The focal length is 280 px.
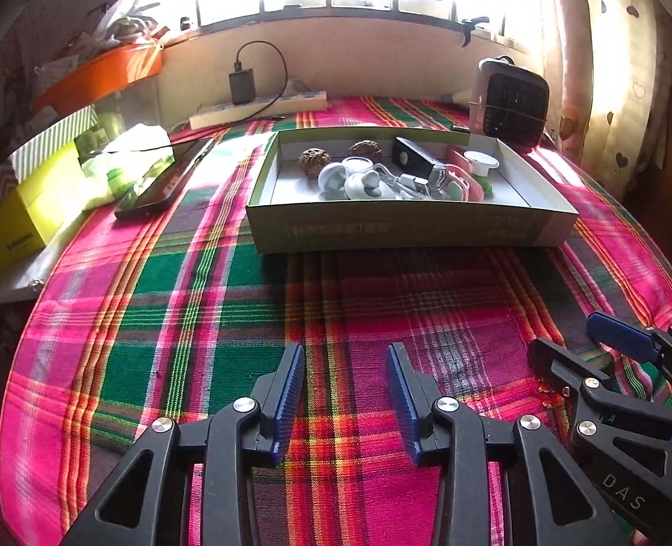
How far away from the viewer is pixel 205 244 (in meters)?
0.188

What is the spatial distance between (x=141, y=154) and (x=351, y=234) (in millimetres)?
307

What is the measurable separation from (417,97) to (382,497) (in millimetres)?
686

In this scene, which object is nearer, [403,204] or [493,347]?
[493,347]

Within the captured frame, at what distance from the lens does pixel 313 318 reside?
0.143 meters

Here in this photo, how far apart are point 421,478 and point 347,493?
3.0 centimetres

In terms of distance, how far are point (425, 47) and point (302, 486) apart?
0.711 meters

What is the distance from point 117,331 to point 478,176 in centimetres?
30.7

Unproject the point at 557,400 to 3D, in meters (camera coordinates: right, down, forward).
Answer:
(0.113, 0.065, 0.099)

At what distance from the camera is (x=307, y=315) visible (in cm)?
14.5

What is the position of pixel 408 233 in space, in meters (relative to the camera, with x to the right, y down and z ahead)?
(0.044, -0.024, 0.166)

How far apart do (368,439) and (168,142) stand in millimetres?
417

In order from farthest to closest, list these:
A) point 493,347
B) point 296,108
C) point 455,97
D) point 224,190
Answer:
point 455,97
point 296,108
point 224,190
point 493,347

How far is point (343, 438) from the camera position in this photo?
0.331ft

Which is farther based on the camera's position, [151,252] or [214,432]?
[151,252]

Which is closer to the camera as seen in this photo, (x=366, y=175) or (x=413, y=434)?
(x=413, y=434)

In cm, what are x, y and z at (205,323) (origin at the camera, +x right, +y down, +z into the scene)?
(-7.2, 2.8, 14.2)

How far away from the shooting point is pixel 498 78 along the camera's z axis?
0.254 m

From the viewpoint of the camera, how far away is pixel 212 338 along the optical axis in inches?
5.32

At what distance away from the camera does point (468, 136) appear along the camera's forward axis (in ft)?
0.832

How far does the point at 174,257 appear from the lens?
180 mm

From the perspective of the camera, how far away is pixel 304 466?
0.093 meters

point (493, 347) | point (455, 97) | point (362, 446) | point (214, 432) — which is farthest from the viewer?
point (455, 97)
